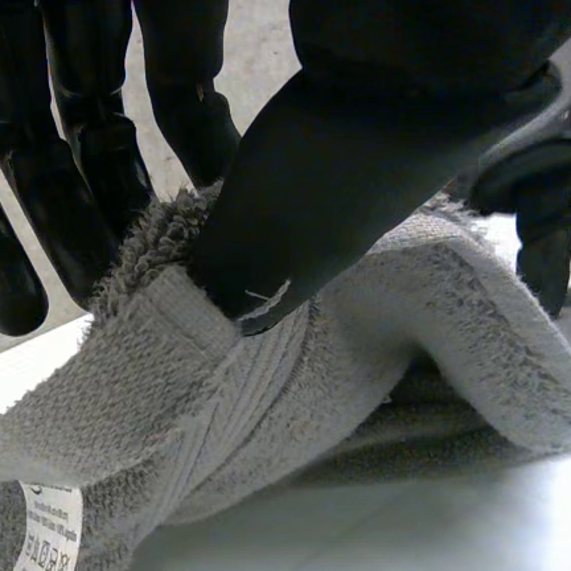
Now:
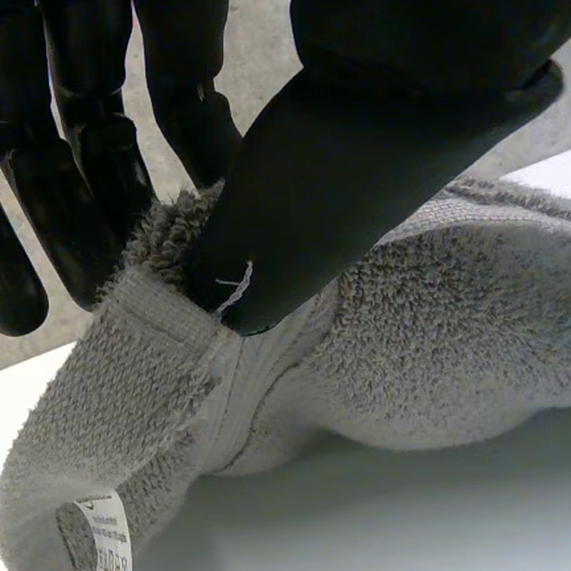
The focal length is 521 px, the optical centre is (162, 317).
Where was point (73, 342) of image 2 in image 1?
out of view
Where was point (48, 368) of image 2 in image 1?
out of view
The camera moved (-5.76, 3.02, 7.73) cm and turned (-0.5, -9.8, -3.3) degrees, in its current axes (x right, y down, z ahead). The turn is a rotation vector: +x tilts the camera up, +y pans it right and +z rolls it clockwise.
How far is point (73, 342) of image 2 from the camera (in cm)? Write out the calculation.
Match in image 1: out of view, so can't triangulate
Depth ≈ 68.0 cm
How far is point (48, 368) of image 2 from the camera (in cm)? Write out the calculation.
Match in image 1: out of view, so can't triangulate
Depth ≈ 62.0 cm
